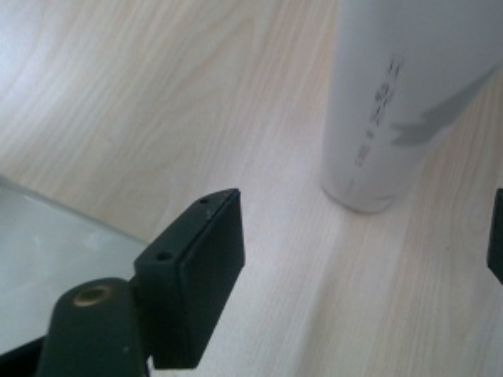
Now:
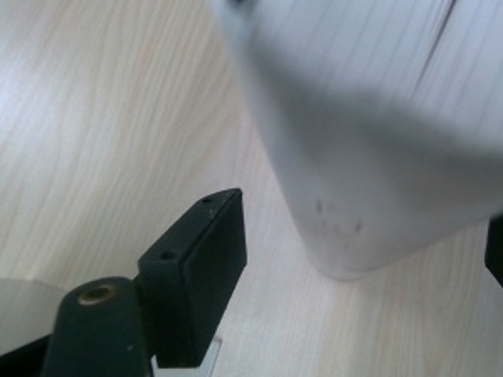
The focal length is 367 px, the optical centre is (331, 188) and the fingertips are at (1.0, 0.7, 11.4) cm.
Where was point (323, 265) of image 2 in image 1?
[338, 190]
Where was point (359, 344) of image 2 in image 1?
[370, 290]
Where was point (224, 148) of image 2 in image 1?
[232, 54]
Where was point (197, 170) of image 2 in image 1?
[197, 75]
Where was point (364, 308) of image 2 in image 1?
[380, 249]
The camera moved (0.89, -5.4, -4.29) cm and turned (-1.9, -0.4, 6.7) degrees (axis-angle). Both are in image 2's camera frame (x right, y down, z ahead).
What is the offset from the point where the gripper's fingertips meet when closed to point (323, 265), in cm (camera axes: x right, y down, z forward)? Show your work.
In image 1: (338, 190)
Lens distortion: small
With the camera's turn undone = (338, 190) rotated by (1.9, 0.4, -6.7) degrees = (340, 177)
Shift in y = 177 - 265 = -88 px
Pixels from centre = 177 - 188 = -11 px
Depth = (focal length * move down - pixels from centre * move ahead) / shift = (367 * (-5.4) - (-11) * (-4.29)) / (-88) = (-1981.8 - 47.19) / (-88) = -2028.99 / (-88) = 23.1 cm
Right of the camera = (x - centre x) * depth / focal length = (323 - 331) * 23.1 / 367 = -0.5 cm
Down from the camera = (y - centre y) * depth / focal length = (265 - 188) * 23.1 / 367 = 4.8 cm
From the fingertips = (right, down, depth) - fingertips = (-0.5, 4.8, 23.1) - (1.0, 0.7, 11.4) = (-1.5, 4.1, 11.7) cm
If I closed now, would that point be between the fingertips? no
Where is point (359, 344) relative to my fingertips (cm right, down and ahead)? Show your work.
In image 1: (370, 290)
Lens distortion: small
With the camera's turn undone = (370, 290) rotated by (1.9, 0.4, -6.7) degrees = (383, 272)
Shift in y = 272 - 344 = -72 px
Pixels from centre = 272 - 188 = 84 px
Depth = (focal length * move down - pixels from centre * move ahead) / shift = (367 * (-5.4) - 84 * (-4.29)) / (-72) = (-1981.8 - (-360.36)) / (-72) = -1621.44 / (-72) = 22.5 cm
Right of the camera = (x - centre x) * depth / focal length = (359 - 331) * 22.5 / 367 = 1.7 cm
Down from the camera = (y - centre y) * depth / focal length = (344 - 188) * 22.5 / 367 = 9.6 cm
From the fingertips = (right, down, depth) - fingertips = (1.7, 9.6, 22.5) - (1.0, 0.7, 11.4) = (0.7, 8.9, 11.1) cm
If I closed now, would that point be between the fingertips? no
